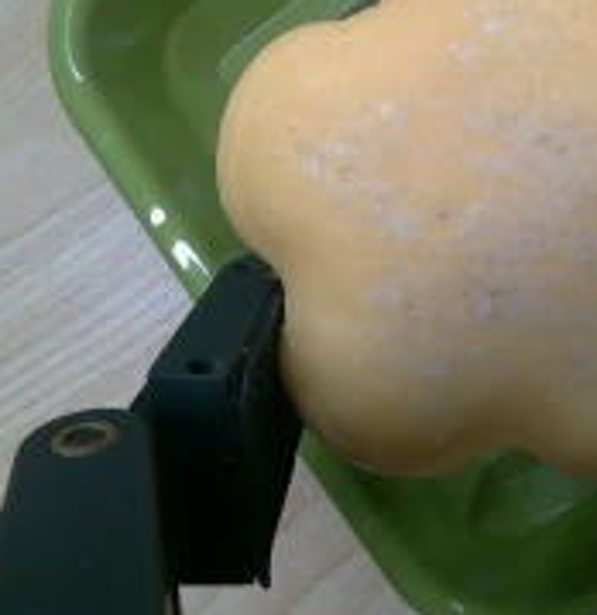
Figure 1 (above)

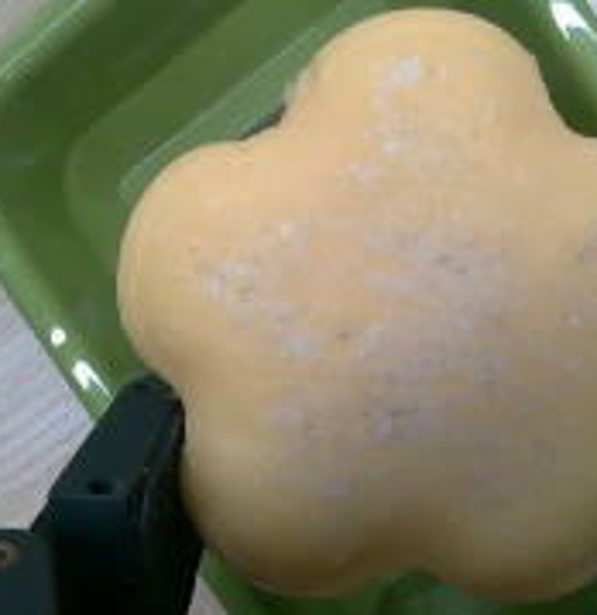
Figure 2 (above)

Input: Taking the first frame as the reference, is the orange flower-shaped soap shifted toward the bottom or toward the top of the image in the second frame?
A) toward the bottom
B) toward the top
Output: A
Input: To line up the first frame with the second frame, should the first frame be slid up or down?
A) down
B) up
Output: A
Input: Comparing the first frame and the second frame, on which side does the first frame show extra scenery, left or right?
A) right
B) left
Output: B
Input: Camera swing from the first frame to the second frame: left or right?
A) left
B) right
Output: B
